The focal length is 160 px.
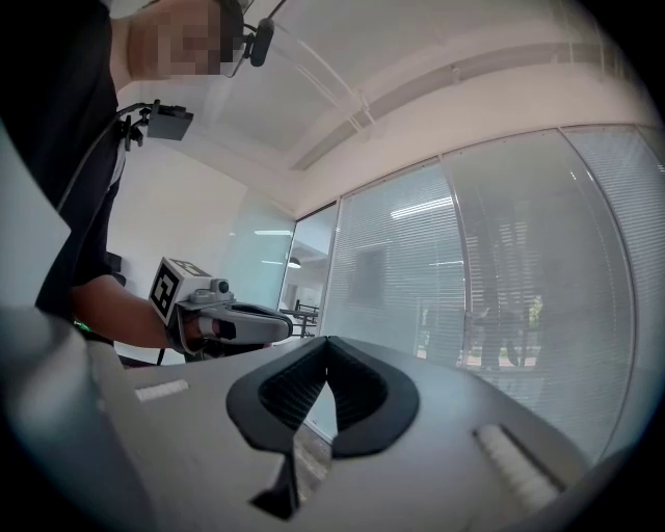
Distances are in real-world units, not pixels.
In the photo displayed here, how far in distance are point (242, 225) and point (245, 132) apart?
1475 mm

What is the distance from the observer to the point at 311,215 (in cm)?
194.5

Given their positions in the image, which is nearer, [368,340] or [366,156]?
[368,340]

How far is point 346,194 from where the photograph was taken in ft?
4.948

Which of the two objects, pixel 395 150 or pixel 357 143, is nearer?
pixel 395 150

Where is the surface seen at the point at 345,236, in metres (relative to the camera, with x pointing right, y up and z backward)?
(0.138, 0.224, -1.359)

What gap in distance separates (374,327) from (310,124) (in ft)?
7.776

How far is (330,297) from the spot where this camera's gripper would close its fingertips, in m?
1.171

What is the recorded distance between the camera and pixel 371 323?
95.1 centimetres

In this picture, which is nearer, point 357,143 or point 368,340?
point 368,340

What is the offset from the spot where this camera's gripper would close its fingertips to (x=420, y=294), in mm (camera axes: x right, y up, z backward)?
(516, -131, -696)

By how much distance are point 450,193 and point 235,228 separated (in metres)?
1.909

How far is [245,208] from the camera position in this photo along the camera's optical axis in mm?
1620

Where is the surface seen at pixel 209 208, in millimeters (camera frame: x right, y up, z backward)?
(-1204, 537, -1304)

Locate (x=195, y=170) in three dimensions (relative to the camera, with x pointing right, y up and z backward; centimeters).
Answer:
(-138.8, 94.5, -119.5)

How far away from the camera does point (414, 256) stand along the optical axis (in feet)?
2.925

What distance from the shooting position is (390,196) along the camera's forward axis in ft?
3.732

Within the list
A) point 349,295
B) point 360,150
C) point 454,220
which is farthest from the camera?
point 360,150

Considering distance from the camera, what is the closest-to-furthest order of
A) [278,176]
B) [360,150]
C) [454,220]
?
[454,220]
[360,150]
[278,176]

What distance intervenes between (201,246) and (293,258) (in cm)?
110.4

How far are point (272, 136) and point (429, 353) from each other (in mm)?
2847

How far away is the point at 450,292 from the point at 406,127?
156.4 cm

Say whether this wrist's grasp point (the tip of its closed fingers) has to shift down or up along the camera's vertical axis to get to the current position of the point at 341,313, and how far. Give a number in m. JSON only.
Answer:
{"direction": "down", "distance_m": 0.331}

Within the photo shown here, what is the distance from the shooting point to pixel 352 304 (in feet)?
3.584

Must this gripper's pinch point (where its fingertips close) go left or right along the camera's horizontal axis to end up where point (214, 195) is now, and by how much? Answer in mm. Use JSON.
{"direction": "left", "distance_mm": 1177}

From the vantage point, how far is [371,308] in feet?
3.236

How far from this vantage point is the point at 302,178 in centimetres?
241.6
